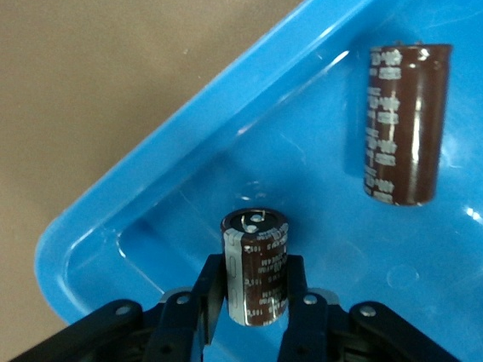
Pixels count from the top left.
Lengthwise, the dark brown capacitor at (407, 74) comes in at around 6 cm.
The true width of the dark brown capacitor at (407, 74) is 3 cm.
